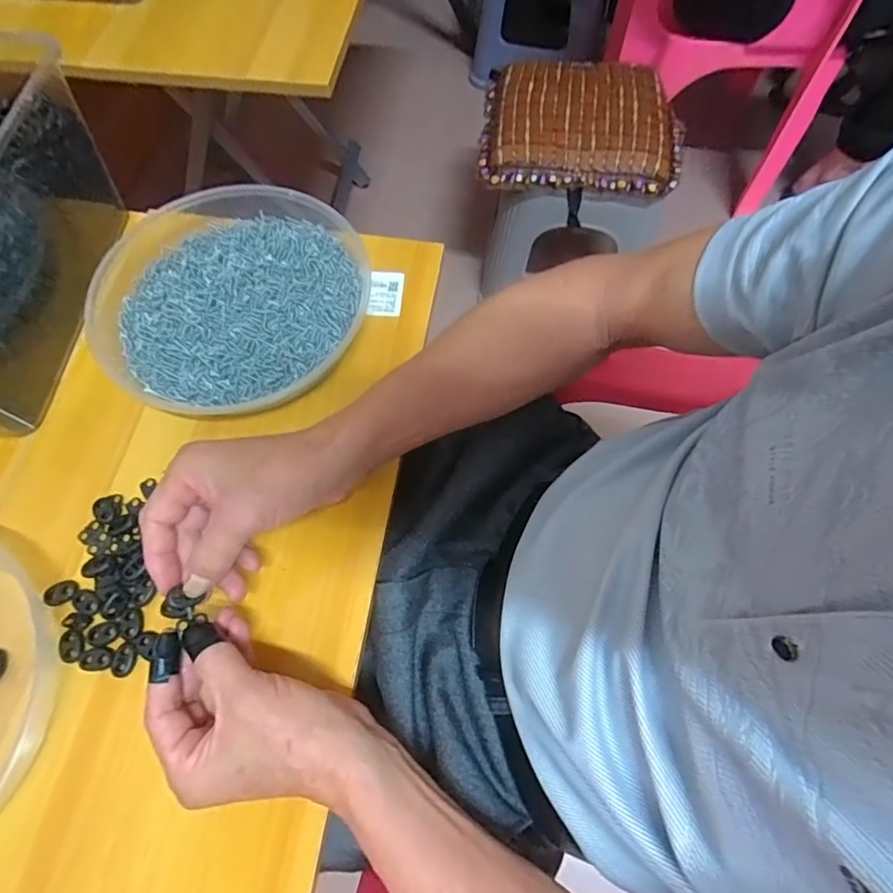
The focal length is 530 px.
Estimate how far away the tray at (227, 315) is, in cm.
45.3
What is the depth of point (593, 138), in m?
0.789
